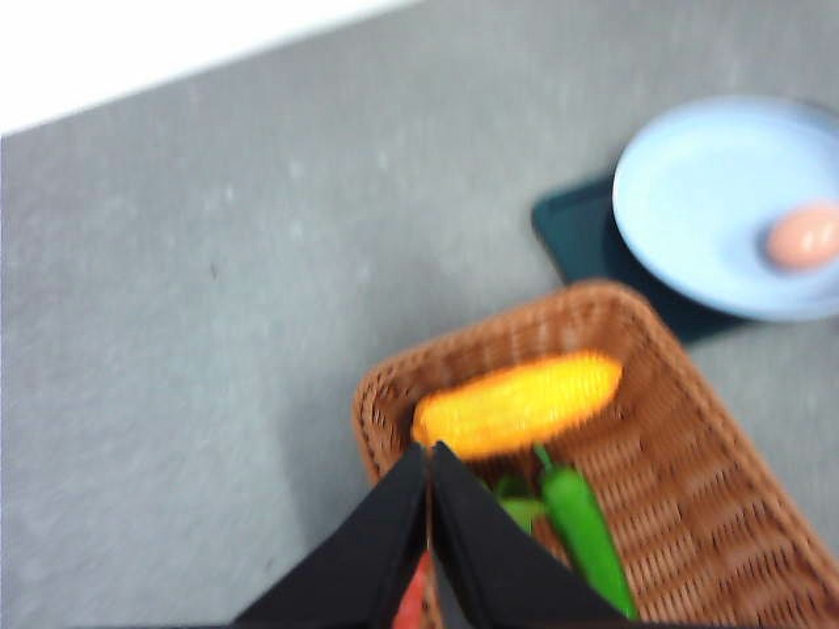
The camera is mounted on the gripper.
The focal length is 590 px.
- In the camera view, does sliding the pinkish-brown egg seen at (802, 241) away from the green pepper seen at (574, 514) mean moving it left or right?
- Right
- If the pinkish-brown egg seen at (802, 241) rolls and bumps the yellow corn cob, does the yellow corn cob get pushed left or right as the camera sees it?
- Left
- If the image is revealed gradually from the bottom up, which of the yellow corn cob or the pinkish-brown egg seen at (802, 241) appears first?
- The yellow corn cob
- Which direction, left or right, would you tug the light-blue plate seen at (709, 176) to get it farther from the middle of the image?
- Right
